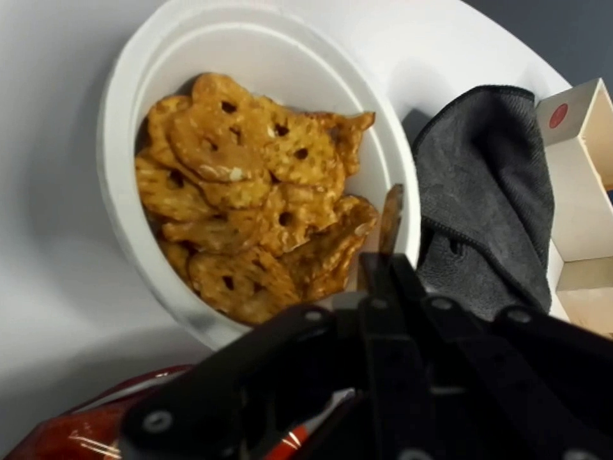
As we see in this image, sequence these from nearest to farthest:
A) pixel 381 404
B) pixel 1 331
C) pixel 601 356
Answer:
1. pixel 381 404
2. pixel 601 356
3. pixel 1 331

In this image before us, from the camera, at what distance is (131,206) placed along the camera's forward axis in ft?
0.46

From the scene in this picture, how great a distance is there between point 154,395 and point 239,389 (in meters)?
0.02

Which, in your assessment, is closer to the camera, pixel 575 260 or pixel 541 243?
pixel 541 243

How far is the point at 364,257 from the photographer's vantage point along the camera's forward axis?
6.45 inches

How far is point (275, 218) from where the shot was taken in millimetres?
218

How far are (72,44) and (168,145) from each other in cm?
6.4

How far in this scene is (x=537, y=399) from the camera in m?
0.09

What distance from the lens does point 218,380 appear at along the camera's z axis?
3.77 inches

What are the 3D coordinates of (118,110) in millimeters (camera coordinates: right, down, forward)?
(-58, -37, 143)

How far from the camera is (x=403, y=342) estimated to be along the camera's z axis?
0.339 ft

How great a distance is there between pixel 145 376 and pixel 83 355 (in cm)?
2.5

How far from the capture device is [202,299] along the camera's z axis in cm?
17.2

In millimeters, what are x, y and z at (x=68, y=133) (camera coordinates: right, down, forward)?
(-97, -39, 188)

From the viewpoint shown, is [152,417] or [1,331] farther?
[1,331]

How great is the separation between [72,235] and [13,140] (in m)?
0.04

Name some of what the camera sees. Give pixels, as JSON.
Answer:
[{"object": "cake slicer", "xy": [392, 218]}]

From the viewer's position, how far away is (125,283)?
0.19 metres
